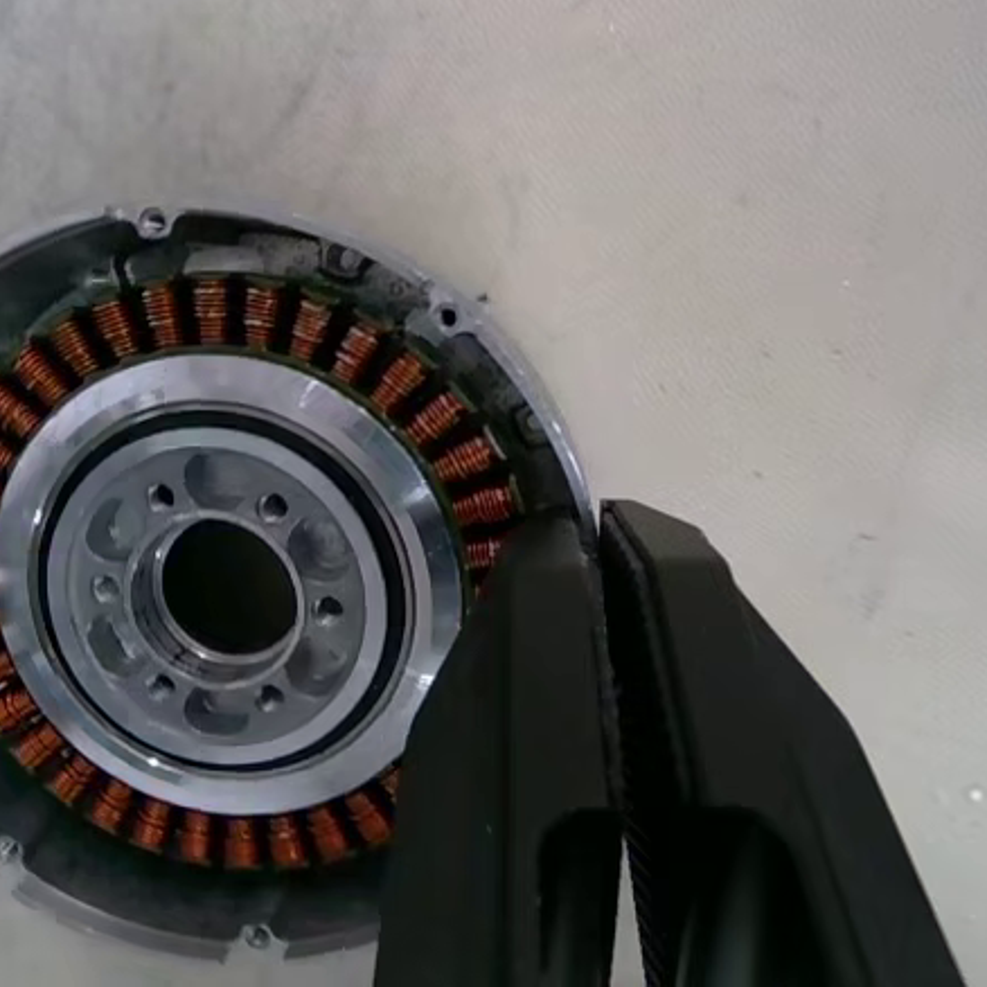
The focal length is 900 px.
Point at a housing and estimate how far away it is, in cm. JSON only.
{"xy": [197, 582], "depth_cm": 11.6}
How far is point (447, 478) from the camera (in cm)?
10.6
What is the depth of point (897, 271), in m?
0.122
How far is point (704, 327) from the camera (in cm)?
12.6
